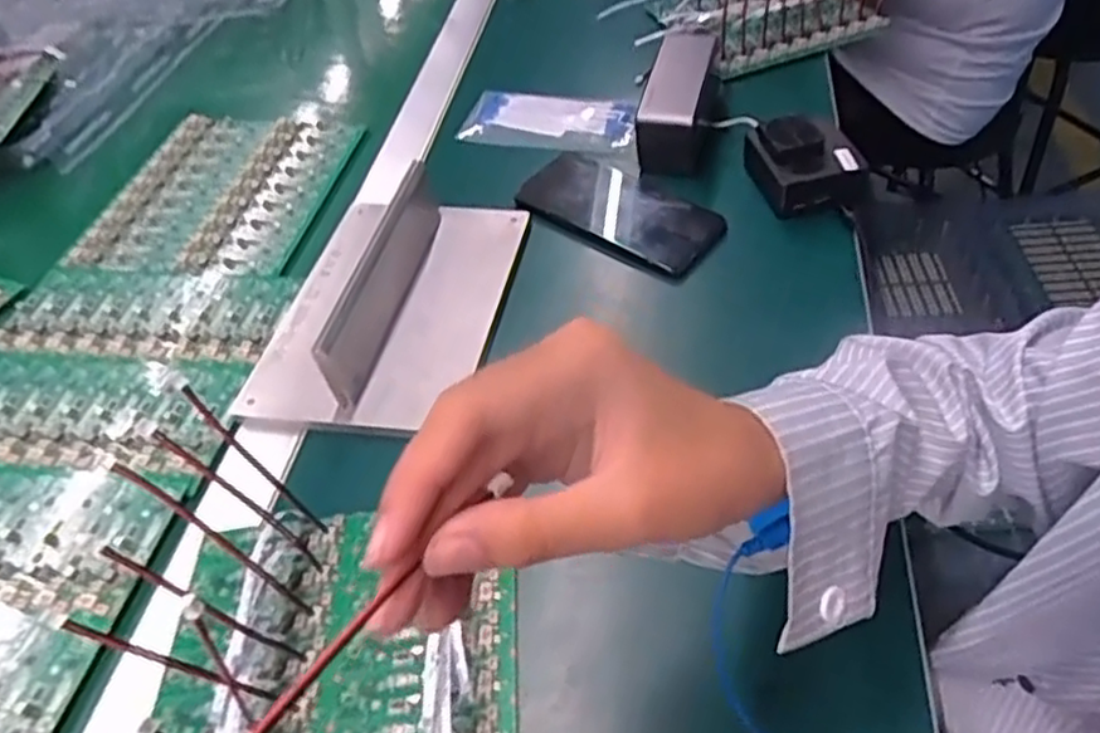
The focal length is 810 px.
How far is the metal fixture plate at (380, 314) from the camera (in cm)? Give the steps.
Opposite edges: (420, 162), (275, 425)
True size ≈ 20.0 cm
Apparent size = √((420 − 275)² + (425 − 162)²) = 300 px
Distance from the camera = focal length × true size ÷ apparent size = 810 × 20.0 ÷ 300 = 54.0 cm
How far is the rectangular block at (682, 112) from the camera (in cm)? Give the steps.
Opposite edges: (700, 29), (656, 175)
True size ≈ 12.6 cm
Apparent size = √((700 − 656)² + (175 − 29)²) = 152 px
Distance from the camera = focal length × true size ÷ apparent size = 810 × 12.6 ÷ 152 = 67.1 cm
